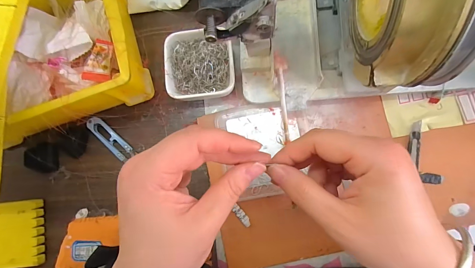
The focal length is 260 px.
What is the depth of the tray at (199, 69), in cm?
31.6
